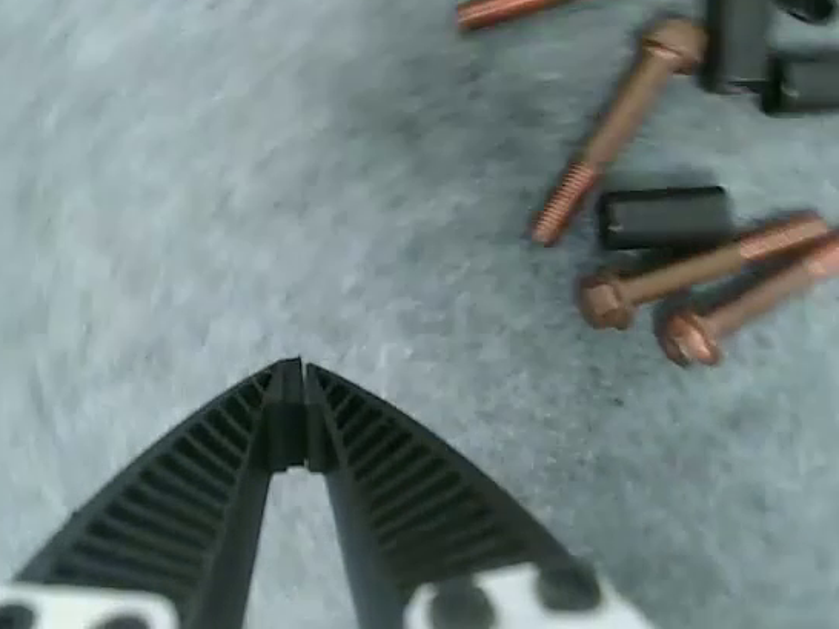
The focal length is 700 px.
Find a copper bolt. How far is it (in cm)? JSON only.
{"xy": [612, 299], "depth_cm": 18.8}
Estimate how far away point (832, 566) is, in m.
0.214
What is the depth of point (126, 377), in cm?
20.3
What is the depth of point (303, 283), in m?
0.199
